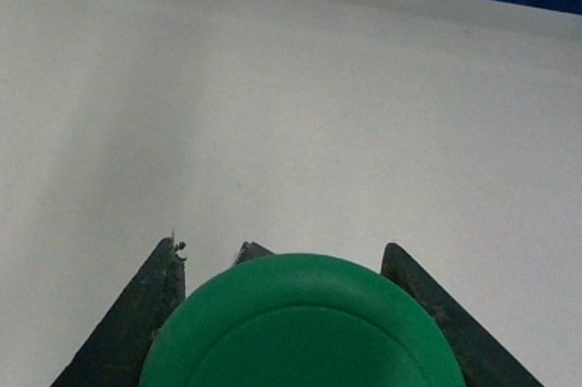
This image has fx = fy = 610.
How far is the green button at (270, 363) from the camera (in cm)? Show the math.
Actual size ~ 3.6 cm
Opposite edges: (143, 363), (459, 363)
Size in pixels = 459 - 143 = 316 px
Distance from the camera = focal length * actual size / size in pixels = 610 * 3.6 / 316 = 6.9 cm
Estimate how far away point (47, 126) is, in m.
0.351
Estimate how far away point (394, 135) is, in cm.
37.4
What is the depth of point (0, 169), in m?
0.328
